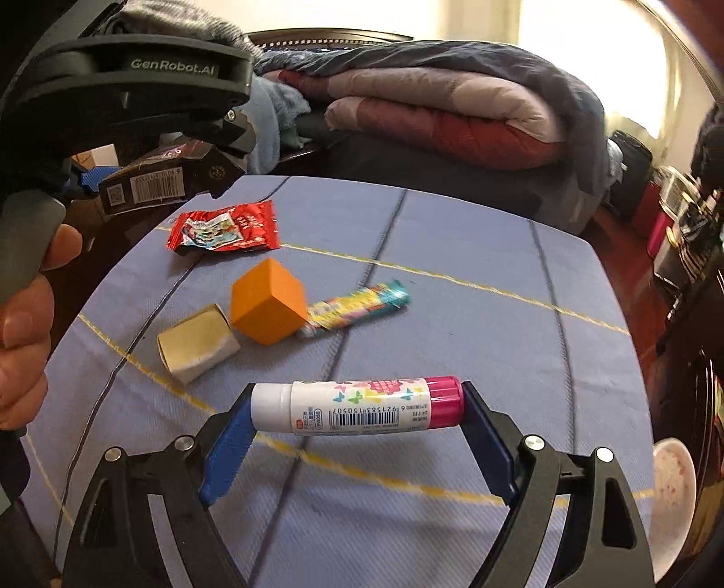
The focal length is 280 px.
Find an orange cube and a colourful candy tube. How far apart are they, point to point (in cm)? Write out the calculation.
Orange cube: at (268, 308), depth ≈ 14.7 cm
Colourful candy tube: at (357, 305), depth ≈ 18.4 cm
Difference in the image plane ≈ 4.9 cm
Depth difference = 18.4 − 14.7 = 3.7 cm
Total distance = √(difference in the image plane² + depth difference²) = √(4.9² + 3.7²) = 6.1 cm
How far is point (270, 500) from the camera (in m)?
0.113
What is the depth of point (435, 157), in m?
0.437
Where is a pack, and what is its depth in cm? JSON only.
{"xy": [150, 187], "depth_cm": 10.6}
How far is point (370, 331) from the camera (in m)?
0.184
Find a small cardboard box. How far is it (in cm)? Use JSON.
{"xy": [196, 344], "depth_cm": 15.6}
